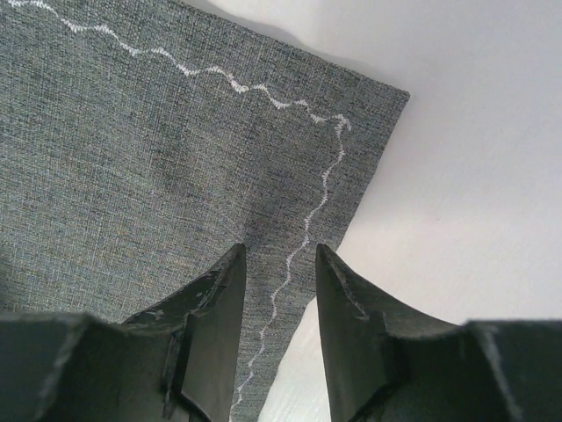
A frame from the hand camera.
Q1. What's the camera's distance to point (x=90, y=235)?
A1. Approximately 6.4 inches

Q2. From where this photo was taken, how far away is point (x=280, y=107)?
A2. Approximately 5.5 inches

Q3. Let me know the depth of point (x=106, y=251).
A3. Approximately 6.5 inches

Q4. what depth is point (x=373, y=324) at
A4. Approximately 2.6 inches

